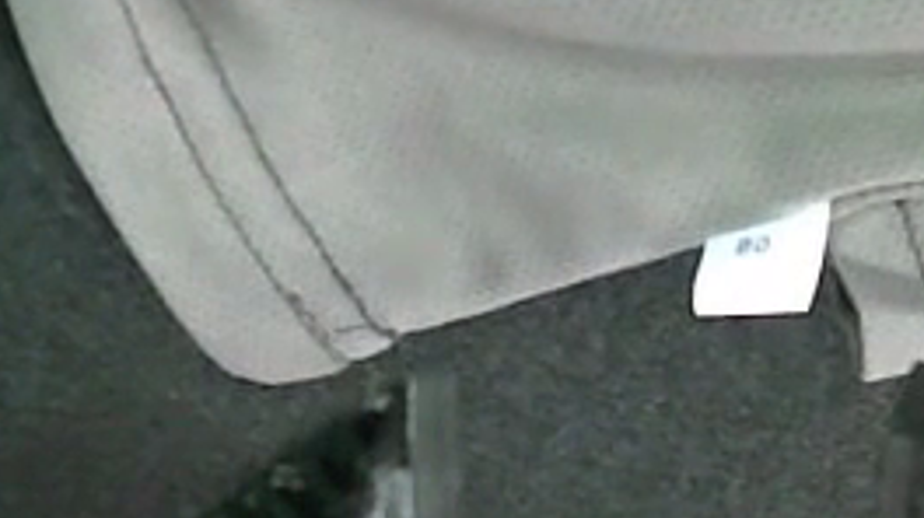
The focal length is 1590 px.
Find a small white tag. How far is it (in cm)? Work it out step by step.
Location: (754, 264)
Endpoints: (701, 259), (820, 259)
Size in the image = 820 - 701 = 119 px
Actual size ~ 1.4 cm
Distance = focal length * actual size / size in the image = 1590 * 1.4 / 119 = 18.7 cm
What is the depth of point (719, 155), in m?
0.177
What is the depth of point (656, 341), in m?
0.206
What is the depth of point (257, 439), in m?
0.212
